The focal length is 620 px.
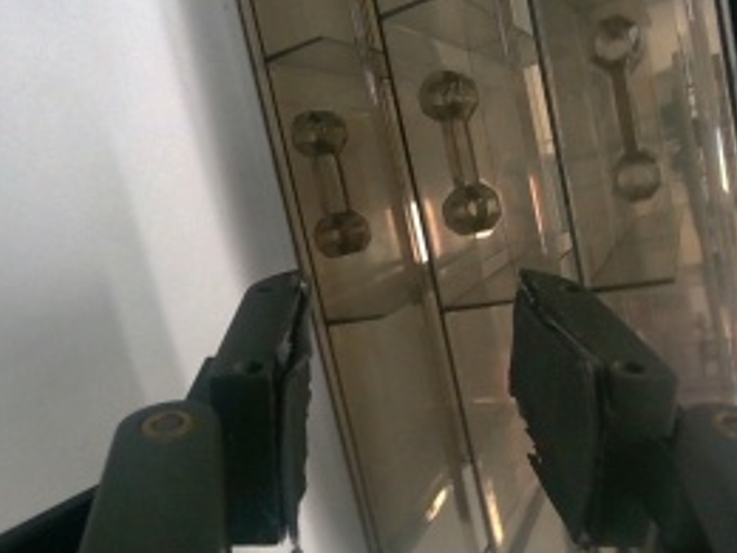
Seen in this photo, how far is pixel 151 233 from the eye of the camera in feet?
0.415

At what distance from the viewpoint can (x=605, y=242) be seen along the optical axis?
0.430 ft

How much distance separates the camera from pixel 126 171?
0.123 m

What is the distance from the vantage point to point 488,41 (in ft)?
0.438

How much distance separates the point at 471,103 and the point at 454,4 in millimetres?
22

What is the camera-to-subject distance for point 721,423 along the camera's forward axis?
6.8 cm

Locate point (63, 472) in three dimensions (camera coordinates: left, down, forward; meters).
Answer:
(0.053, 0.034, 0.105)

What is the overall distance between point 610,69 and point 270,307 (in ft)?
0.276

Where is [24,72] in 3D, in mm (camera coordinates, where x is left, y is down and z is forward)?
(60, -36, 107)

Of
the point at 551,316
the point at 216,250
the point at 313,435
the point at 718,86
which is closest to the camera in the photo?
the point at 551,316

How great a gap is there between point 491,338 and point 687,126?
6.1 cm

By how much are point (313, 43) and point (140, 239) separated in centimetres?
6.5

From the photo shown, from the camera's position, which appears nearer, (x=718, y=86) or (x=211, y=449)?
(x=211, y=449)

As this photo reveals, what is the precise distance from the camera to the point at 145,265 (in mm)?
125

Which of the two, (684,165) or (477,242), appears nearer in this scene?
(684,165)

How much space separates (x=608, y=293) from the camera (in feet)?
0.439

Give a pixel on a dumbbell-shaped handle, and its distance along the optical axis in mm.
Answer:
(457, 151), 141 mm

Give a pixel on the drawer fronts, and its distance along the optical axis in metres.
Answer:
[426,202], 0.147 metres

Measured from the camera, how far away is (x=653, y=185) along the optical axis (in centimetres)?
12.4
